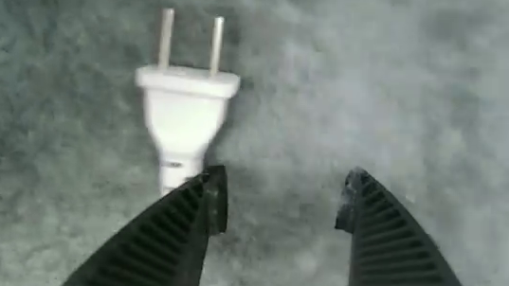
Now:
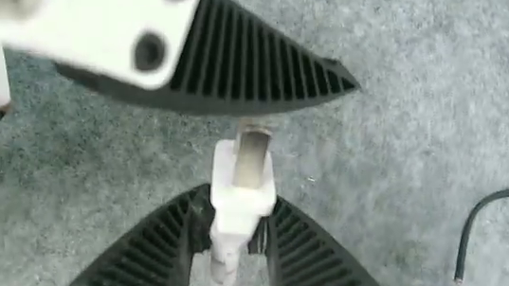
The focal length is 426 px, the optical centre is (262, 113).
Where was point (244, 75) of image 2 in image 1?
moved
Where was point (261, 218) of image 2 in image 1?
moved
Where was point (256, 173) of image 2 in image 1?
moved
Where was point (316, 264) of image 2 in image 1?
on the gripper
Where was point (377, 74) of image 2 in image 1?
out of view
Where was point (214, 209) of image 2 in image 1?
moved
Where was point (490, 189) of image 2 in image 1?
out of view
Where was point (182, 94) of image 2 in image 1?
on the gripper
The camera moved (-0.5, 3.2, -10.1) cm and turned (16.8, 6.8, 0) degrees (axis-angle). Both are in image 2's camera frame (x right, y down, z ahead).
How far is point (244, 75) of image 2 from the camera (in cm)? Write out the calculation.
In image 1: it moved, so can't triangulate
Estimated depth ~ 8.4 cm
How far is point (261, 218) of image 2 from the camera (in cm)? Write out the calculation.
In image 1: it moved, so can't triangulate
Estimated depth ~ 11.5 cm
